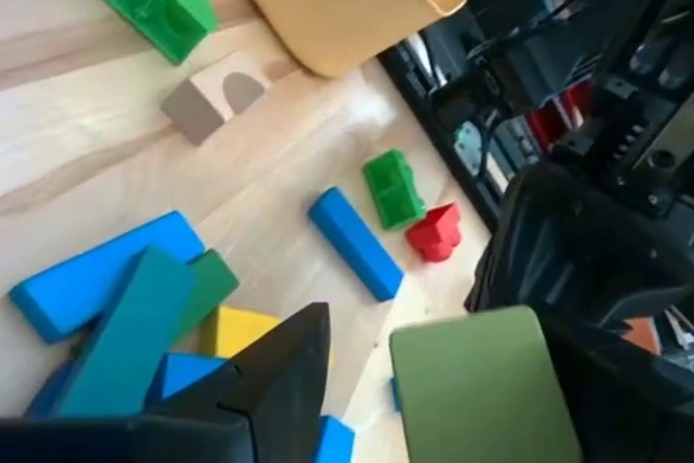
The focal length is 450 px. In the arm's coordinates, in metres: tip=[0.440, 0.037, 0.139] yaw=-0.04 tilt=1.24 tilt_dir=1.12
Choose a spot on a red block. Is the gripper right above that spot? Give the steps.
Red block: at (435, 235)
Going straight down, the gripper lands at: (132, 431)
Gap right in the image ≈ 0.186 m
Gap up in the image ≈ 0.204 m
Image right, in the arm's axes = (cos(yaw), sin(yaw)) = (cos(-0.04), sin(-0.04)) = (0.999, -0.040)
Image up, in the arm's axes = (-sin(yaw), cos(yaw)) = (0.040, 0.999)
Move = gap right * image right + gap up * image up = 0.186 * (0.999, -0.040) + 0.204 * (0.040, 0.999) = (0.194, 0.196) m
New position = tip + move = (0.440, 0.037) + (0.194, 0.196) = (0.634, 0.233) m
Length of the move = sqrt(0.194^2 + 0.196^2) = 0.276 m
Lined up (within 0.02 m)? 0.276 >= 0.02, so no
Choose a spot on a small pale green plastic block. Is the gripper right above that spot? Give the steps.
Small pale green plastic block: at (389, 177)
Going straight down, the gripper lands at: (132, 431)
Gap right in the image ≈ 0.127 m
Gap up in the image ≈ 0.232 m
Image right, in the arm's axes = (cos(yaw), sin(yaw)) = (cos(-0.04), sin(-0.04)) = (0.999, -0.040)
Image up, in the arm's axes = (-sin(yaw), cos(yaw)) = (0.040, 0.999)
Move = gap right * image right + gap up * image up = 0.127 * (0.999, -0.040) + 0.232 * (0.040, 0.999) = (0.136, 0.227) m
New position = tip + move = (0.440, 0.037) + (0.136, 0.227) = (0.576, 0.264) m
Length of the move = sqrt(0.136^2 + 0.227^2) = 0.265 m
Lined up (within 0.02 m)? 0.265 >= 0.02, so no
